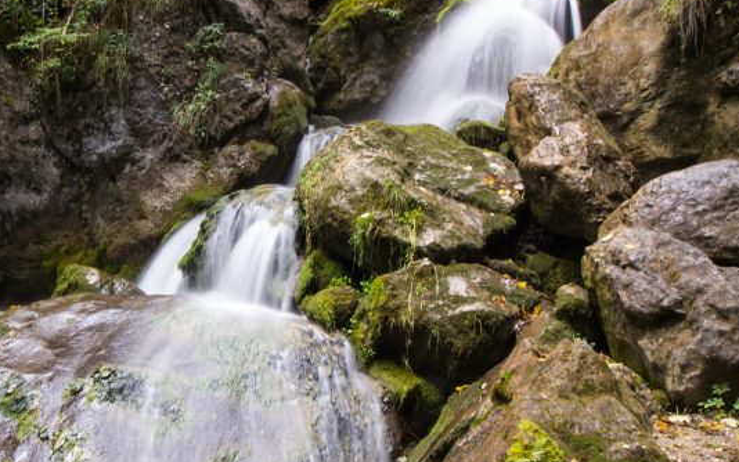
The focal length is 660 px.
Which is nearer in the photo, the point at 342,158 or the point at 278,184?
the point at 342,158

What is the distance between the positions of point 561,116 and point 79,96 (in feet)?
22.1

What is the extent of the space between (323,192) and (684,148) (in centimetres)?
364

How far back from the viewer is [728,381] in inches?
179

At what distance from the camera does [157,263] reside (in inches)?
343

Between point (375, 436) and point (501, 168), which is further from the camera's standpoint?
point (501, 168)

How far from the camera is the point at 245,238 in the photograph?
7.91 metres

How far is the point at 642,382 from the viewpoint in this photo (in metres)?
4.82

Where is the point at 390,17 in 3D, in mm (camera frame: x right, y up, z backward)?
(270, 3845, -12367)

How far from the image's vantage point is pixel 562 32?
12.1 meters

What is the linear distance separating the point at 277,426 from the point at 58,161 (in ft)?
21.1

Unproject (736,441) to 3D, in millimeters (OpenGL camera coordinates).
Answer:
(2042, -1220, -4108)

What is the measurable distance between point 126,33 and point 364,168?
5.10 m

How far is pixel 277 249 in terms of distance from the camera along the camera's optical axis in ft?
24.9

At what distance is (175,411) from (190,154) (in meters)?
5.73

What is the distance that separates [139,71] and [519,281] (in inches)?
262

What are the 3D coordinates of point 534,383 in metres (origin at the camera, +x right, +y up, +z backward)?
(0.89, -0.87, -3.85)

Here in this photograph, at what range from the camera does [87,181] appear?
939 cm

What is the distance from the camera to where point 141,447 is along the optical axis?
4.38 m

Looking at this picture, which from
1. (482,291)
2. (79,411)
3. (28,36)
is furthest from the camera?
(28,36)

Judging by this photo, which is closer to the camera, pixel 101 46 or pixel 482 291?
pixel 482 291

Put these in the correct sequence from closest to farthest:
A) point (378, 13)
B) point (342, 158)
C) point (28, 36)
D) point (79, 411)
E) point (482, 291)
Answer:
1. point (79, 411)
2. point (482, 291)
3. point (342, 158)
4. point (28, 36)
5. point (378, 13)

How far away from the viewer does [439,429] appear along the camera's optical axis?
15.9 ft
